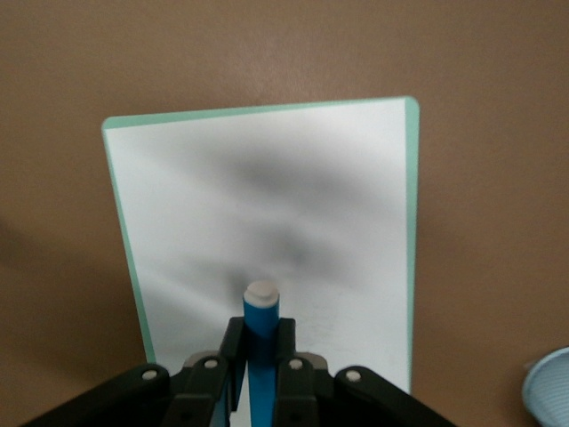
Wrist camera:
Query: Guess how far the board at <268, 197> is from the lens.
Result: 0.253 m.
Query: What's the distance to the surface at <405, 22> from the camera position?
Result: 0.224 m.
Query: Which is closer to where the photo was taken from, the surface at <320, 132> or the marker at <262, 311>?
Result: The marker at <262, 311>.
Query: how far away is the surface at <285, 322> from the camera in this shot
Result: 0.151 m.
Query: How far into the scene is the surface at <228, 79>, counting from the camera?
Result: 0.235 m.
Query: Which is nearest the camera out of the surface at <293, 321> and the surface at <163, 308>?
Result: The surface at <293, 321>.
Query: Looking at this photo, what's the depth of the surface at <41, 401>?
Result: 0.305 m.
